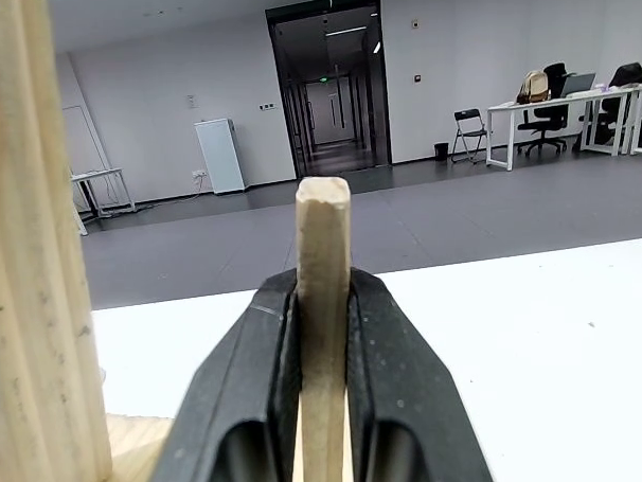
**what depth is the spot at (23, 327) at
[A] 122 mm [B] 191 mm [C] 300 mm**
A

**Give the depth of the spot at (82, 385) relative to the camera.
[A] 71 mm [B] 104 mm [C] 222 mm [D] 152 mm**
D

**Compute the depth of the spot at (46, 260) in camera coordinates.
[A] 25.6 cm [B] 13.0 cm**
B

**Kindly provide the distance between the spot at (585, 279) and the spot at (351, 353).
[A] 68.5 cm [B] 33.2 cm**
B

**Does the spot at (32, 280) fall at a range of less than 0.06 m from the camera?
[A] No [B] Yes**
A

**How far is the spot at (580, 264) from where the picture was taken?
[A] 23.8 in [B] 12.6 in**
B

